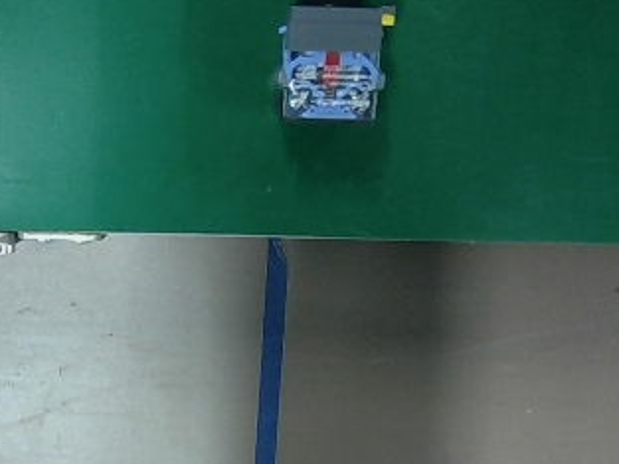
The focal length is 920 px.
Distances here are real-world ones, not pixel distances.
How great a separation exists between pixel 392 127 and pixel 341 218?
1.56 inches

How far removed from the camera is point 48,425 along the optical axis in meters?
0.432

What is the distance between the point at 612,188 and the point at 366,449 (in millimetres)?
169

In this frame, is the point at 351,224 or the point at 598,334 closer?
the point at 351,224

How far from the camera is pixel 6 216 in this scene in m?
0.350

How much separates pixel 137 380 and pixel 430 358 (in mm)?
141

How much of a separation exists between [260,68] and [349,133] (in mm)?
42

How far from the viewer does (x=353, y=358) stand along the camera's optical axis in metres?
0.443

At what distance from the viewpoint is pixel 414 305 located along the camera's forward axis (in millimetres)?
443

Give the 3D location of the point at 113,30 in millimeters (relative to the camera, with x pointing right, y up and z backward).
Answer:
(-74, 77, -347)

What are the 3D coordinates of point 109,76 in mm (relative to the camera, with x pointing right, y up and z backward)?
(-76, 60, -349)

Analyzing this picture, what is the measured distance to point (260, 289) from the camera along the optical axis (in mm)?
434

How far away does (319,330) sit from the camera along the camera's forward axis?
440 millimetres

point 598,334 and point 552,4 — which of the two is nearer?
point 552,4

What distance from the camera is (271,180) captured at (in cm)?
35.9

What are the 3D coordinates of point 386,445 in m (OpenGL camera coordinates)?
(0.037, -0.104, -0.450)

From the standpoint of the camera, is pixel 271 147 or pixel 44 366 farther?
pixel 44 366

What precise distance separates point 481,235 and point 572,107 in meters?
0.059

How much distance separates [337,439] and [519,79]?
0.190 m

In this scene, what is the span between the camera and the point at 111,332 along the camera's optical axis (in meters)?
0.429

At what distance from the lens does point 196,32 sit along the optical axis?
13.79 inches
